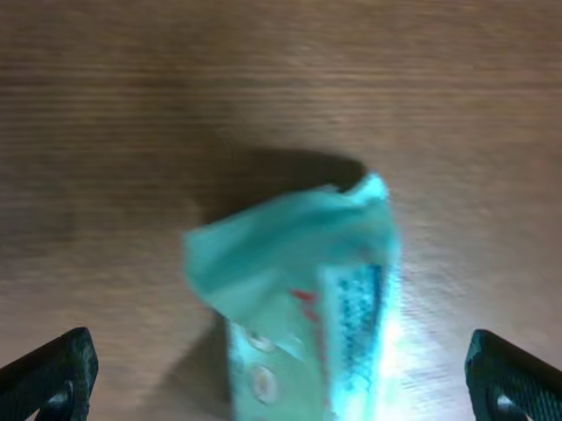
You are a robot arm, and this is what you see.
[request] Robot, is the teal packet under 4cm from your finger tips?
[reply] yes
